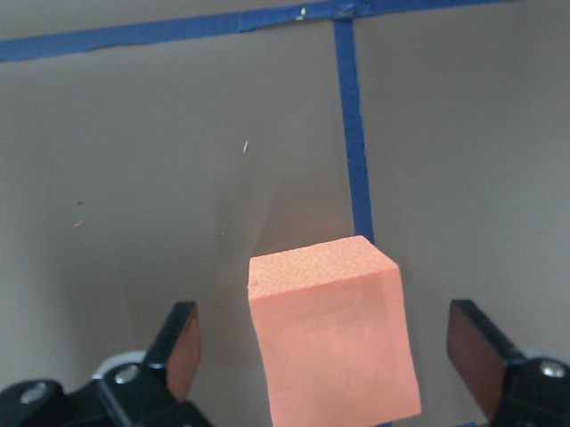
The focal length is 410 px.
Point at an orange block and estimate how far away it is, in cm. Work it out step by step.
Pixel: (327, 300)
Opposite edges: (261, 351), (405, 322)
Size in the image = √((405 - 261)² + (351 - 322)²) = 147 px
Actual size ≈ 5.3 cm
Depth = focal length · actual size / size in the image = 410 · 5.3 / 147 = 14.8 cm
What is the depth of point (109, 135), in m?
0.20
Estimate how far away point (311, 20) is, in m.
0.20
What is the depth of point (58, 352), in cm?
20.0
